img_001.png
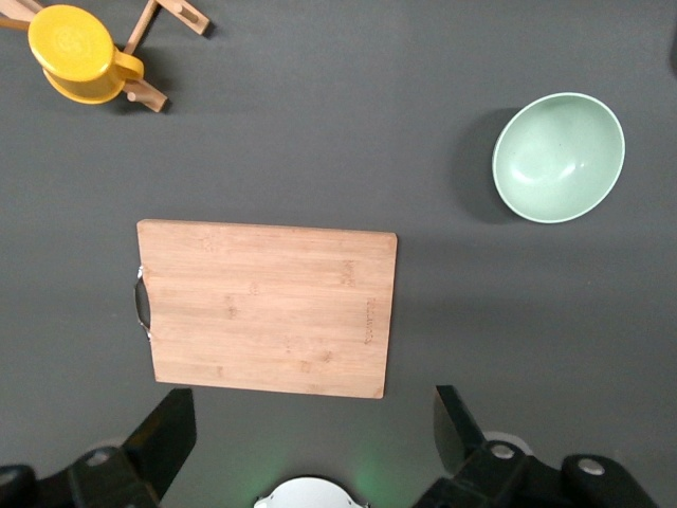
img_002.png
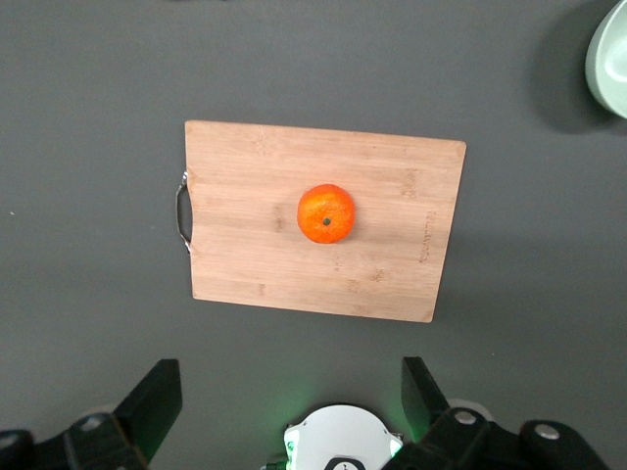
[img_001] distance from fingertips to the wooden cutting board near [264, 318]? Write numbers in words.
forty centimetres
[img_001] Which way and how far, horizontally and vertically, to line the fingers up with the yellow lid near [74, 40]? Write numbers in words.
left: twenty-four centimetres; up: twenty-four centimetres
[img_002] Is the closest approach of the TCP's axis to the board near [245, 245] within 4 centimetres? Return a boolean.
false
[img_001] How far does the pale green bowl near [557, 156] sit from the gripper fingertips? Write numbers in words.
forty-four centimetres
